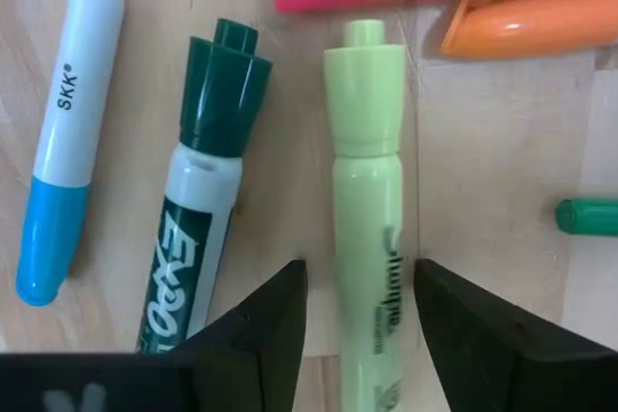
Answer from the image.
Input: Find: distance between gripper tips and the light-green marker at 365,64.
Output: 0.058 meters.
